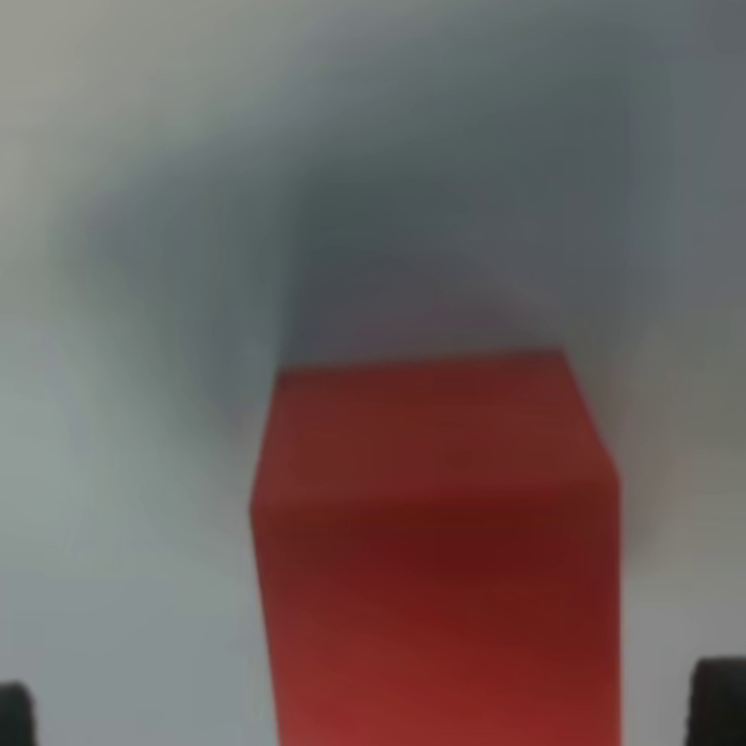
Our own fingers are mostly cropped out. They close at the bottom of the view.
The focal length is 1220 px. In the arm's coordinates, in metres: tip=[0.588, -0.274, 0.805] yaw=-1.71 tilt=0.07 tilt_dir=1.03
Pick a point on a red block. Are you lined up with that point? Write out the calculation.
Red block: pixel (438, 580)
Where the gripper would land: (350, 652)
Offset right in the image ≈ 0.009 m
Offset up in the image ≈ 0.009 m
Image right, in the arm's axes = (cos(yaw), sin(yaw)) = (cos(-1.71), sin(-1.71)) = (-0.139, -0.990)
Image up, in the arm's axes = (-sin(yaw), cos(yaw)) = (0.990, -0.139)
Move = offset right * image right + offset up * image up = 0.009 * (-0.139, -0.990) + 0.009 * (0.990, -0.139) = (0.008, -0.010) m
New position = tip + move = (0.588, -0.274) + (0.008, -0.010) = (0.596, -0.284) m
Length of the move = sqrt(0.008^2 + (-0.010)^2) = 0.013 m
Lined up (within 0.02 m)? 0.013 < 0.02, so yes
